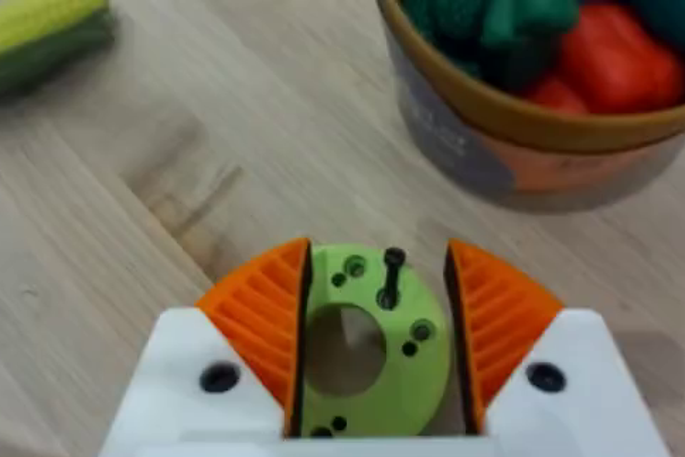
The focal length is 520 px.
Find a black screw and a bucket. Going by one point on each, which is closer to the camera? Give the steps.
Black screw: pixel (394, 259), depth ~ 20.2 cm
Bucket: pixel (507, 146), depth ~ 17.0 cm
Depths: 17.0 < 20.2
Closer to the camera: bucket
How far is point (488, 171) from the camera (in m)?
0.20
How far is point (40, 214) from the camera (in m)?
0.24
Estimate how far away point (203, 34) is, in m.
0.27
